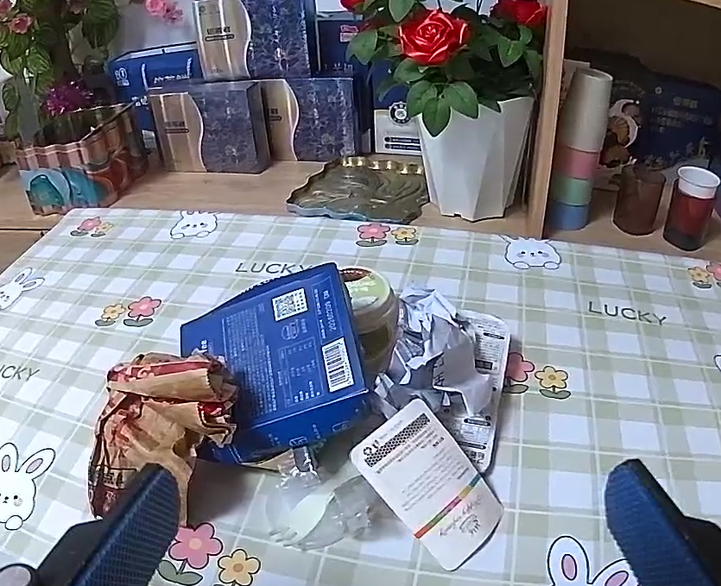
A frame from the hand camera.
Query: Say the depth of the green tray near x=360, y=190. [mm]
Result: 862 millimeters
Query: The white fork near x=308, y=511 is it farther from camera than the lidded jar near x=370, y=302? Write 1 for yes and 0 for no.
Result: 0
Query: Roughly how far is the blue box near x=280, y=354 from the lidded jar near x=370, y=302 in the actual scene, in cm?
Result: 11.5 centimeters
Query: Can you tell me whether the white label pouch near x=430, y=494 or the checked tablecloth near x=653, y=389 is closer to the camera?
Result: the white label pouch
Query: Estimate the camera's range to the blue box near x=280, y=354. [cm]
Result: 40.1 centimeters
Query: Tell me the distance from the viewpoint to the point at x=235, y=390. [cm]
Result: 36.2 centimeters
